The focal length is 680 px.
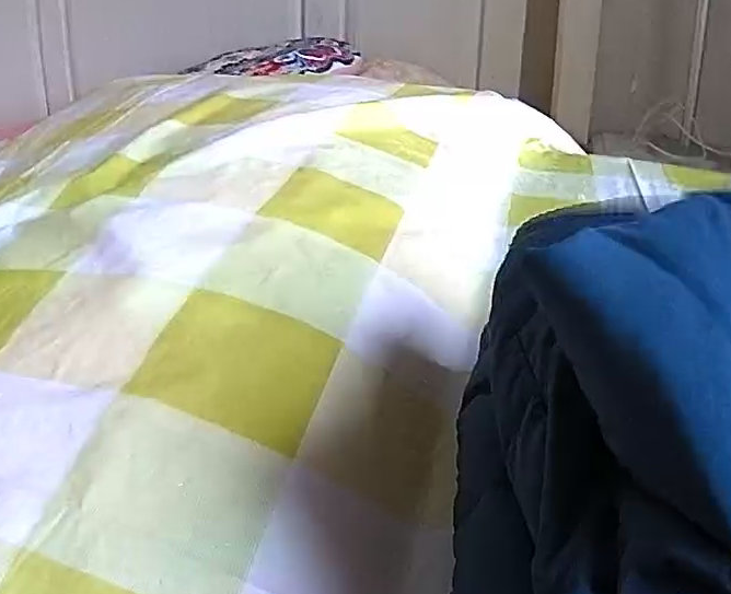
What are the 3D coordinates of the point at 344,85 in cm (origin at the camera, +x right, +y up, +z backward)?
(-2.0, 15.5, -48.0)

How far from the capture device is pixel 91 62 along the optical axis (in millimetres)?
1335

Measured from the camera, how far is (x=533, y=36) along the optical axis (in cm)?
111.3

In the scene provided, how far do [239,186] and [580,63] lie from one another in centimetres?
98.0

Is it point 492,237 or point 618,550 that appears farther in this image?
point 492,237

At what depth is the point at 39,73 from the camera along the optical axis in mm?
1372

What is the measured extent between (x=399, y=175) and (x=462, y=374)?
5.62 inches

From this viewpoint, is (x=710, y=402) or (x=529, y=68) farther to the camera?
(x=529, y=68)

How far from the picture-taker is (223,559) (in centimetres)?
15.5

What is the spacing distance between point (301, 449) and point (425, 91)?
36.7 cm

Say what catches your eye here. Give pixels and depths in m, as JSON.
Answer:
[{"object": "yellow-and-white checked quilt", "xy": [66, 332], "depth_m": 0.218}]

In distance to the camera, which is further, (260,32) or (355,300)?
(260,32)

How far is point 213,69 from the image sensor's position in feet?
3.507

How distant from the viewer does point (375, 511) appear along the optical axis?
0.598ft

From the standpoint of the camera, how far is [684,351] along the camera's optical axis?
0.330ft

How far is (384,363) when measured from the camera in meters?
0.234

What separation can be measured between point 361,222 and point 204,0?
112.4cm

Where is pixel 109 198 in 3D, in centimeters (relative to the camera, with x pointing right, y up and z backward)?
(-12.0, 5.0, -29.8)
